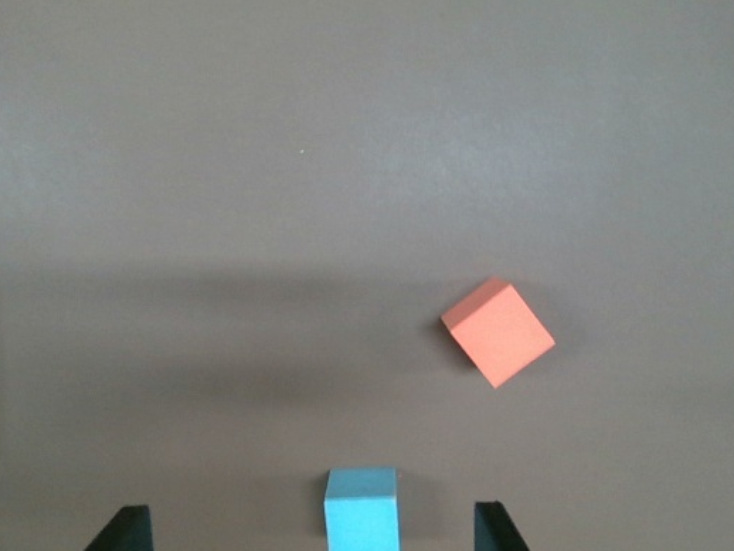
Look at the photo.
Query: Give the distance from the end effector fingertips to the red block at x=493, y=323. Give it in inches. Digits only.
Result: 11.5
Query: Find the left/right offset of the light blue block at x=362, y=493 relative to the tips of the gripper. Give it in inches. Digits only. Use signs: + is left.
Result: -0.9
Query: How much more must the gripper move forward for its fingers to be level with the light blue block at x=362, y=493? Give it in inches. Digits only.
Result: 11.7
